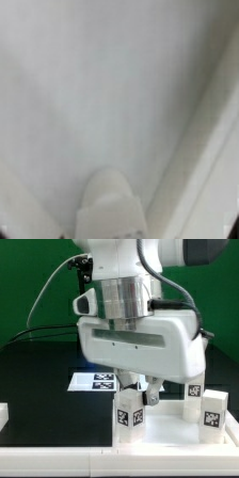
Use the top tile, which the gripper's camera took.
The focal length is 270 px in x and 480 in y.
If I'm looking through this camera, how far away is pixel (165, 160)? (in centimetres) Number only.
15.7
Judging from the image, how far is pixel (176, 89) from pixel (112, 131)? (in centimetres) Number only.
3.9
Estimate, in the real 3D scene, the distance from pixel (165, 160) to the tabletop located at (82, 77). (in centimetres) Number only.
5.5
So how far away from us is the tabletop located at (82, 77) in this picture? (in centimetres) Number only.
14.5
Tell me the distance between pixel (92, 112) and pixel (206, 134). (in centimetres) Number only.
6.0
